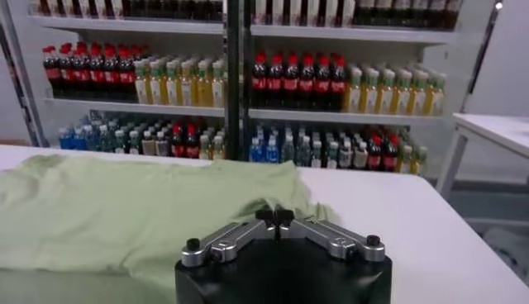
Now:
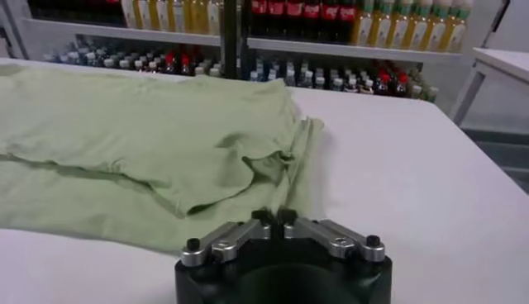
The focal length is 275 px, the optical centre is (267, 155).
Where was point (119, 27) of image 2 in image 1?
[131, 103]
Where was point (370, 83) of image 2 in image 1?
[364, 144]
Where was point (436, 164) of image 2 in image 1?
[431, 243]
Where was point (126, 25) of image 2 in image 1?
[137, 101]
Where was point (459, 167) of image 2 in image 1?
[453, 245]
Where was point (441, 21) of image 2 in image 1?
[421, 90]
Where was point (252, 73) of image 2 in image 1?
[253, 140]
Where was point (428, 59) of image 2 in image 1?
[414, 123]
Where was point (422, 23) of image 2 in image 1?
[405, 92]
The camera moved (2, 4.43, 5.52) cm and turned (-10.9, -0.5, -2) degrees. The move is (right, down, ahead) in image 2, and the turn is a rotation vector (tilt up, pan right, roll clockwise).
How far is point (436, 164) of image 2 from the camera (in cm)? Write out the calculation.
Match in image 1: (431, 243)
Lens distortion: small
Without the rotation = (431, 243) rotated by (10.9, 0.5, 2) degrees = (425, 194)
Parallax in y = 194 - 164 = 30 px
Pixels from centre = 194 - 155 = 39 px
Depth = (focal length * move down - pixels from centre * move ahead) / parallax = (275 * 4.43 - 39 * 5.52) / 30 = (1218.25 - 215.28) / 30 = 1002.97 / 30 = 33.4 cm
